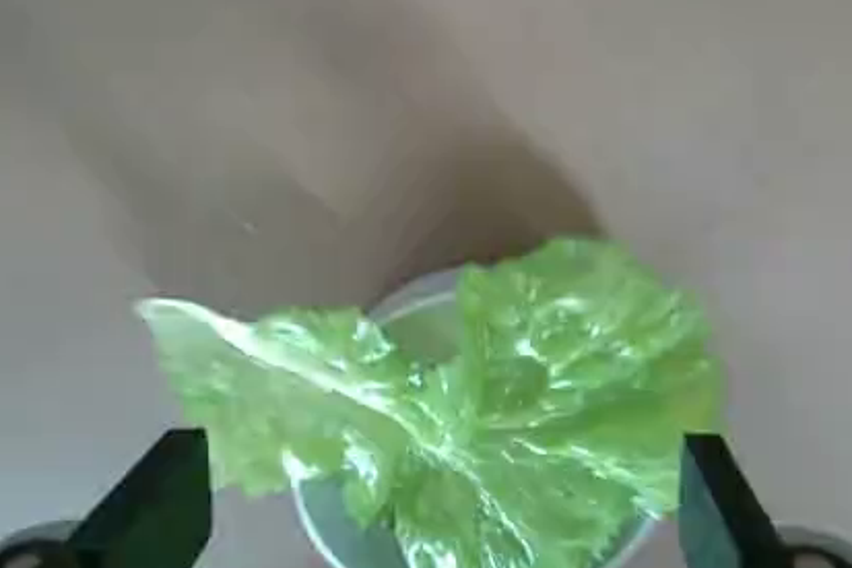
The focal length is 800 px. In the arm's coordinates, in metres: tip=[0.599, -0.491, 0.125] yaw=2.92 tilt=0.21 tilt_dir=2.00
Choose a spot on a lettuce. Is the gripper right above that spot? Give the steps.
Lettuce: pixel (469, 401)
Spot straight below the gripper: (427, 227)
Gap right in the image ≈ 0.008 m
Gap up in the image ≈ -0.024 m
Image right, in the arm's axes = (cos(yaw), sin(yaw)) = (cos(2.92), sin(2.92)) = (-0.976, 0.220)
Image up, in the arm's axes = (-sin(yaw), cos(yaw)) = (-0.220, -0.976)
Move = gap right · image right + gap up · image up = 0.008 · (-0.976, 0.220) + (-0.024) · (-0.220, -0.976) = (-0.003, 0.025) m
Goal = tip + move = (0.599, -0.491) + (-0.003, 0.025) = (0.596, -0.466) m
Length of the move = √((-0.003)² + 0.025²) = 0.025 m
Lined up (within 0.02 m)? 0.025 ≥ 0.02, so no
